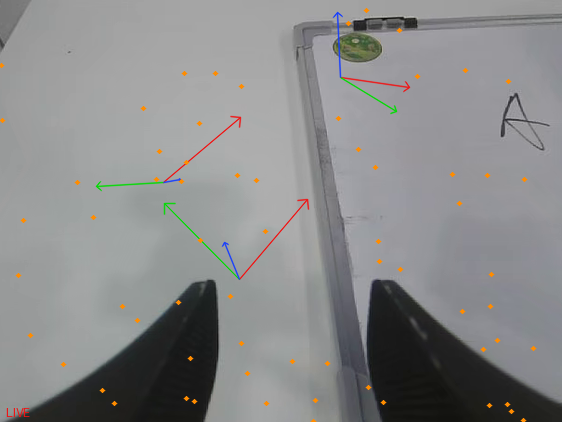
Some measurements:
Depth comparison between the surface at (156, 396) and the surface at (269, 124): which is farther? the surface at (269, 124)
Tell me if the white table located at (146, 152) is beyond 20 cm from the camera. yes
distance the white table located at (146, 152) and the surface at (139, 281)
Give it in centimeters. 13.3 cm
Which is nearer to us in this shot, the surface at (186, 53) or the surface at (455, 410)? the surface at (455, 410)
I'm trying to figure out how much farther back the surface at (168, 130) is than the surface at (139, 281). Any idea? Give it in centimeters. 9.8 cm
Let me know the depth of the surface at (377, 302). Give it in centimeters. 10.7 cm
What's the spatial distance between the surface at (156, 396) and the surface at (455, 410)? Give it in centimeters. 4.4 cm
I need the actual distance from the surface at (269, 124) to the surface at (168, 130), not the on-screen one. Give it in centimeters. 9.7 cm
